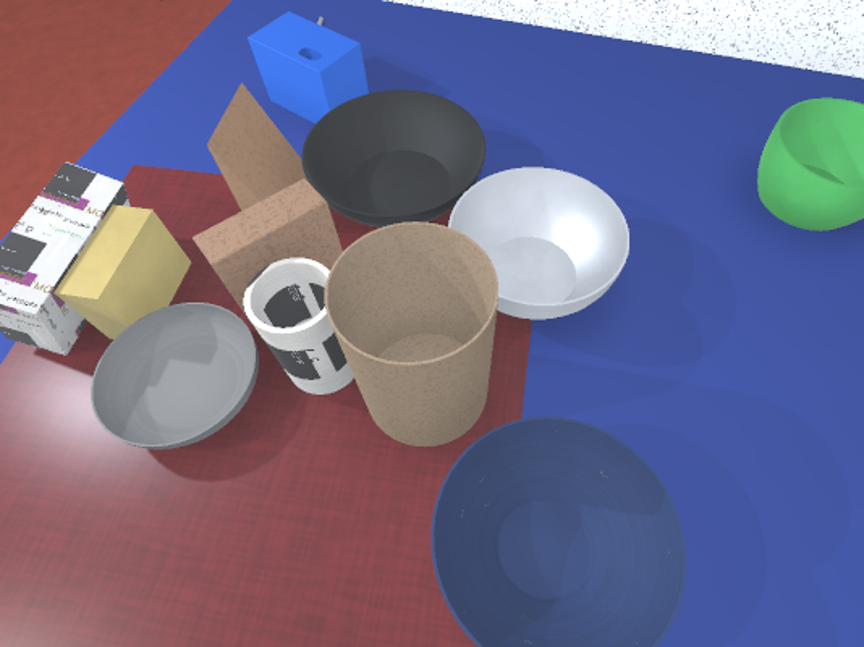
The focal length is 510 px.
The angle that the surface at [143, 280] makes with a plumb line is 0 deg.
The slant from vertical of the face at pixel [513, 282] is 90 deg.
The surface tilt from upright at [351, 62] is 1 deg.
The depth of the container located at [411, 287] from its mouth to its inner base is 5.0 inches.
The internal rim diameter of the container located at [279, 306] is 2.0 inches.
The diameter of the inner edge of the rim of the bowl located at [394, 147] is 6.3 inches.
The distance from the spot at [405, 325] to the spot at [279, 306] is 3.7 inches.
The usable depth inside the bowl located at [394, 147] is 1.7 inches.
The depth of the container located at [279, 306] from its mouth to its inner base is 3.5 inches.
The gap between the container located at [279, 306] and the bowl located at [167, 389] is 0.6 inches.
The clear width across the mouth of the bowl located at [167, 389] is 4.5 inches.
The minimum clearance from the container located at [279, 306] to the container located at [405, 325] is 0.4 inches.
